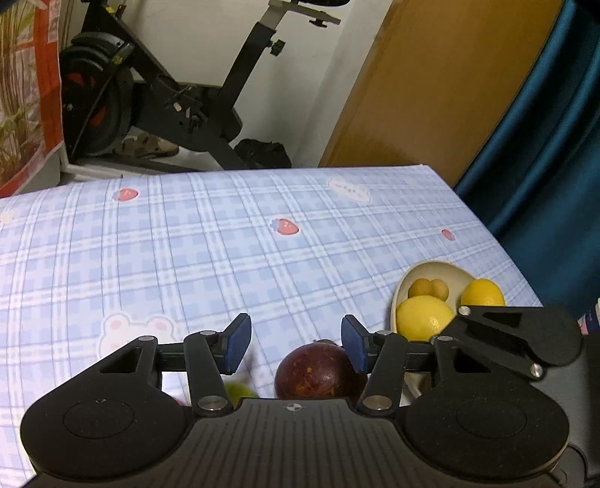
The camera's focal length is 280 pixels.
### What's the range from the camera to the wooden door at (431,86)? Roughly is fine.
about 416 mm

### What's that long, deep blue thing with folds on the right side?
A curtain

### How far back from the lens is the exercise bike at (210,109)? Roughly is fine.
about 770 mm

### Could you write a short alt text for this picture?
An open black robot gripper reaches over a blue checked tablecloth with a dark round fruit and a bowl of yellow fruit.

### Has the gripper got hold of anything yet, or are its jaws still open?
Its jaws are open, and it doesn't appear to be holding anything.

